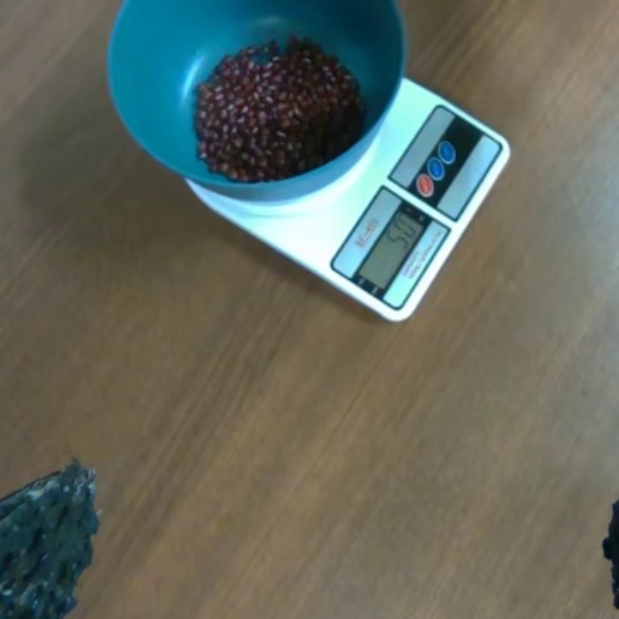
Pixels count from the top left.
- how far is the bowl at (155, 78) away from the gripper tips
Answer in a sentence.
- The gap between the jaw tips and the bowl at (155, 78) is about 33.4cm.
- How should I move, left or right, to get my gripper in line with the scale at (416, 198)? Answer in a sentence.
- To line up with the scale at (416, 198), the gripper must shift right.
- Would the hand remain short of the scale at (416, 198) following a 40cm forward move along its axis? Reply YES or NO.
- NO
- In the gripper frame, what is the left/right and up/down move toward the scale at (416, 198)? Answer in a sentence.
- The sideways and vertical offset from the gripper's axis to the scale at (416, 198) is 3.7cm to the right and 2.7cm down.
